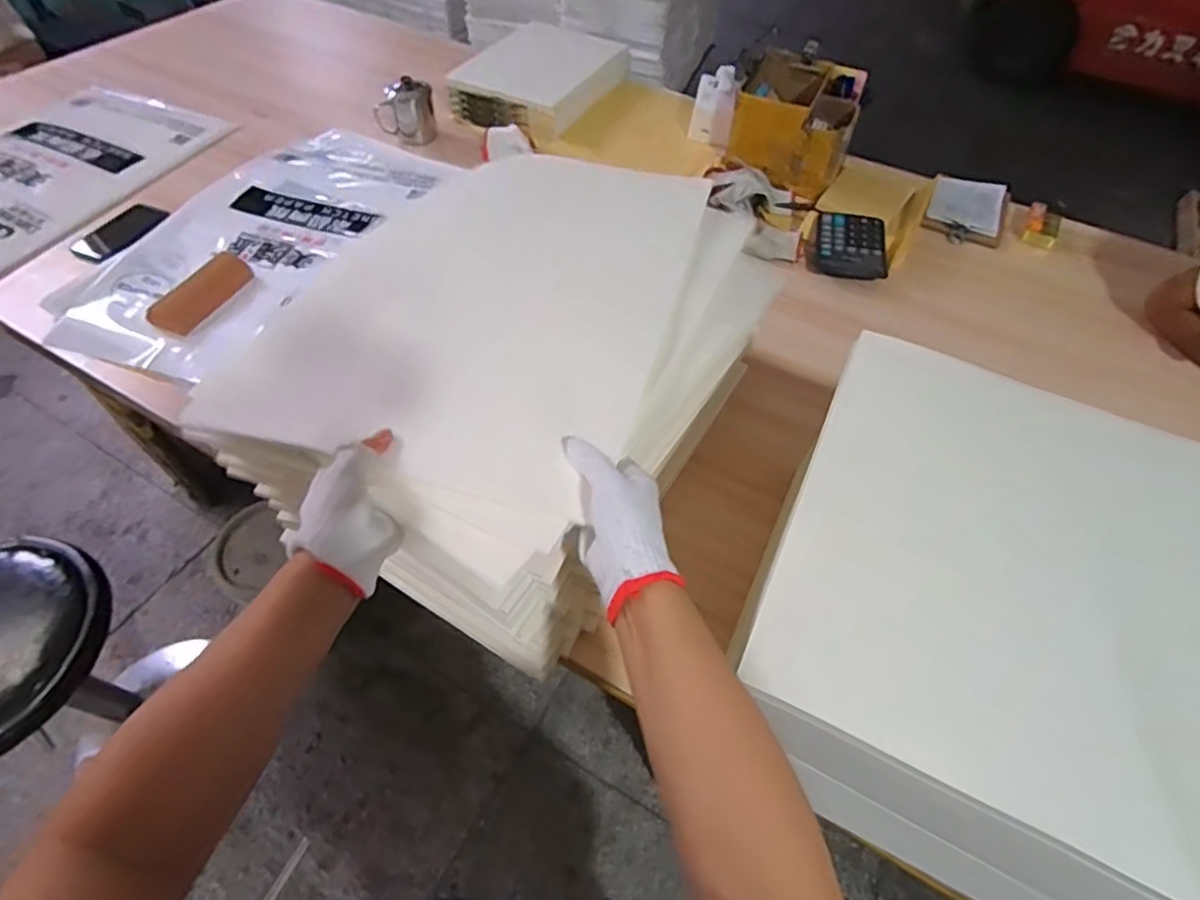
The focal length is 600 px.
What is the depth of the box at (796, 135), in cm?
116.9
